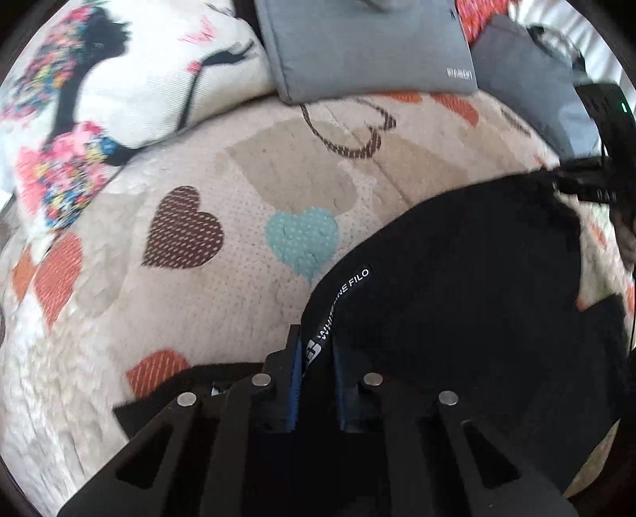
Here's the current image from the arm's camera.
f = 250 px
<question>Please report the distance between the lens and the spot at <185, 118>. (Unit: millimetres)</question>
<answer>Around 187 millimetres.</answer>
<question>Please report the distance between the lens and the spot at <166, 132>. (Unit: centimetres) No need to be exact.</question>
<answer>Around 19 centimetres.</answer>
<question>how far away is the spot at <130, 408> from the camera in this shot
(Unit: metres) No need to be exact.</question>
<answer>Around 0.10 metres.</answer>
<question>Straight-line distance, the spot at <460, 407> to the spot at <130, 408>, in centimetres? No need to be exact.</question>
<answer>Around 17 centimetres.</answer>
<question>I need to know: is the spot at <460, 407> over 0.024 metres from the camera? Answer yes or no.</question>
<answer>Yes.</answer>
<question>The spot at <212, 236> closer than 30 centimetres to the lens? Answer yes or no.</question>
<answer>Yes.</answer>
